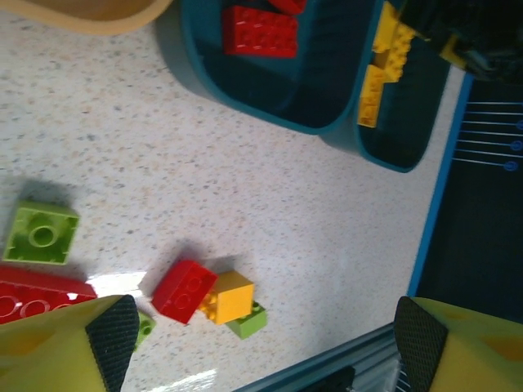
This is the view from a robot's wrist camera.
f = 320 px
Find the offset of the small green brick @ (245, 320) from the fingertip point, expressed in the gripper frame.
A: left by 1.9 centimetres; down by 16.8 centimetres; forward by 14.5 centimetres
B: left by 1.9 centimetres; up by 16.8 centimetres; forward by 14.5 centimetres
Answer:
A
Is the square green brick @ (41, 233) less than 30 centimetres away from the gripper tips or not?
A: Yes
B: No
Answer:
A
Determine whether the orange brick @ (229, 297) is positioned to the right of the gripper in the frame.
A: No
B: Yes
Answer:
A
Quick one: fingertip distance to the long red brick @ (33, 297)?
A: 12.1 centimetres
B: 17.2 centimetres
Answer:
B
